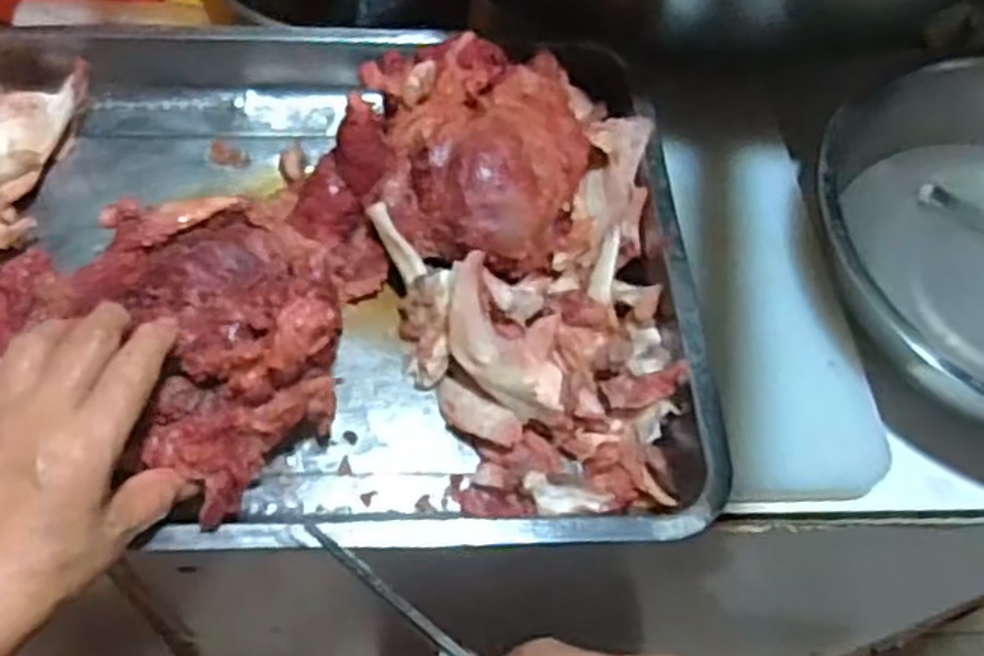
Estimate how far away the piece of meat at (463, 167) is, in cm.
53.4
